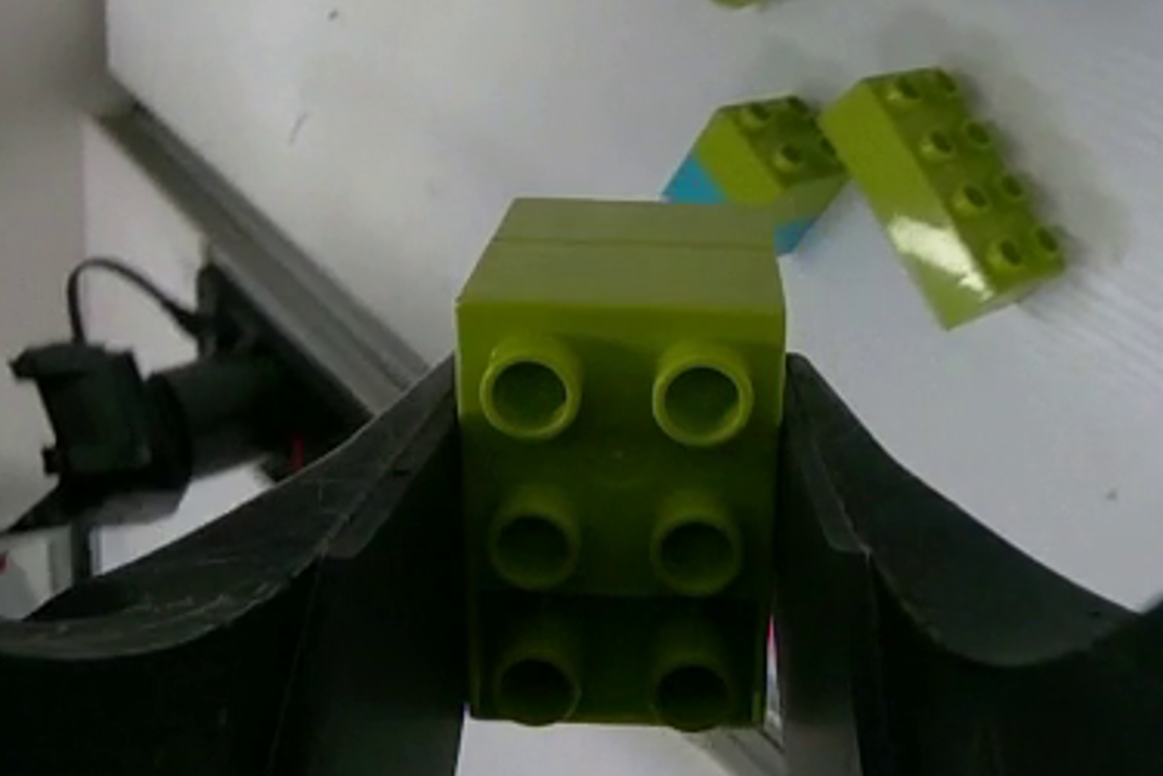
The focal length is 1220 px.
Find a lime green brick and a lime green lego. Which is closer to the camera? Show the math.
Lime green brick: at (626, 335), depth ≈ 11.4 cm
Lime green lego: at (975, 245), depth ≈ 28.8 cm
Depths: 11.4 < 28.8
Closer: lime green brick
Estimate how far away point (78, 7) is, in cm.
78.6
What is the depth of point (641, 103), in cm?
41.1
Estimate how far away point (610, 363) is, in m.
0.115
